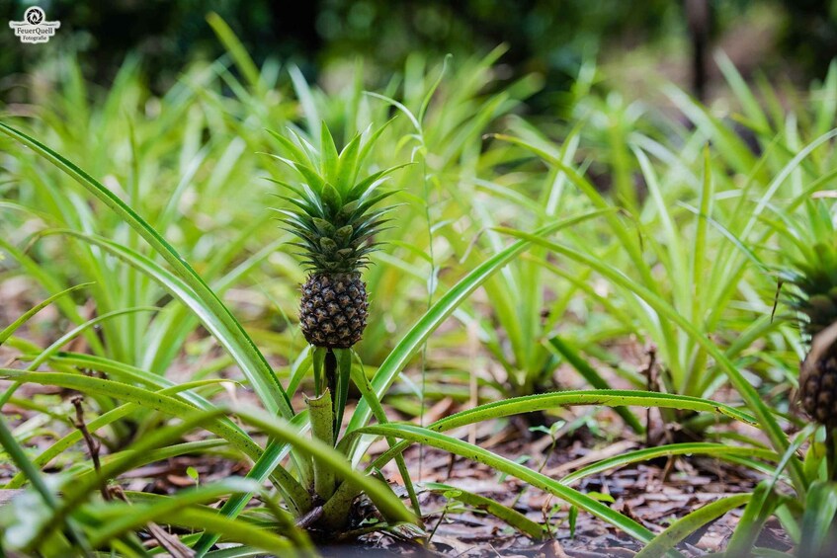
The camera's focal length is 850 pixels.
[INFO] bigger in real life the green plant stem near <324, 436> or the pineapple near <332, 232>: The pineapple.
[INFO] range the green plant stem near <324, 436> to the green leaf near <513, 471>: 9.5 in.
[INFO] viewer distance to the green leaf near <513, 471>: 39.7 in.
